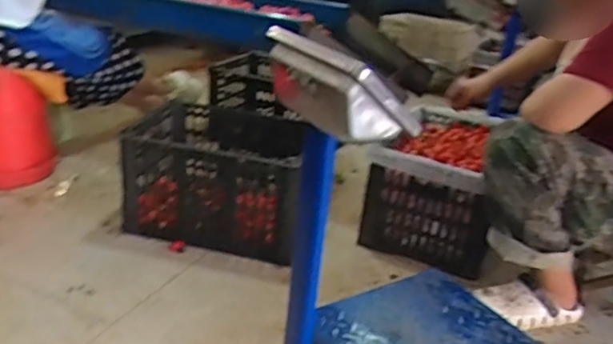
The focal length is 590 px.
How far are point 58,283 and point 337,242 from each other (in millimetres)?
671

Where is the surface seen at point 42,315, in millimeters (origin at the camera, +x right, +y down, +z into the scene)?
(-549, 299, 1233)

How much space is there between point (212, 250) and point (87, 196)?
1.652 feet

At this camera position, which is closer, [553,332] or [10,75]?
[553,332]

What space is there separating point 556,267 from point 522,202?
235 millimetres

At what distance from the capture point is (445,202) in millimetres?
1443

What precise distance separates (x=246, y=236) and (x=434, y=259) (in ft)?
1.643

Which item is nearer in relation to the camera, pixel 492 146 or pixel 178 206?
pixel 492 146

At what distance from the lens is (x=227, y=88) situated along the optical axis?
212.9cm

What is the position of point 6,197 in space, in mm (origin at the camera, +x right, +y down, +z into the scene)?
(-843, 71, 1662)

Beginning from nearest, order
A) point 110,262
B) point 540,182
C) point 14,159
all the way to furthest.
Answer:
point 540,182 < point 110,262 < point 14,159

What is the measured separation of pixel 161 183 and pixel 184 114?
0.289 metres

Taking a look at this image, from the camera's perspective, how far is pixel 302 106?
83.4 cm

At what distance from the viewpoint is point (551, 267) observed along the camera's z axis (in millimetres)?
1306

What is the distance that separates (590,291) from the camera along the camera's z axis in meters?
1.507

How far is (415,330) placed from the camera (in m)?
1.183

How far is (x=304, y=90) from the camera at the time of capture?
0.803 meters

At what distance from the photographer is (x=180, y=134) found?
1730 mm

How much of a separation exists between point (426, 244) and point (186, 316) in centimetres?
64.3

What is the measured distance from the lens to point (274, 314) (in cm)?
128.0

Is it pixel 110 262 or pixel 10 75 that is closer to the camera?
pixel 110 262

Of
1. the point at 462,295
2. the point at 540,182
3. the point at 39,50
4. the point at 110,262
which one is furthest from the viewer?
the point at 39,50

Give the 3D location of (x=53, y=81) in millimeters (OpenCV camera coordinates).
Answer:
(-713, -256, 1668)
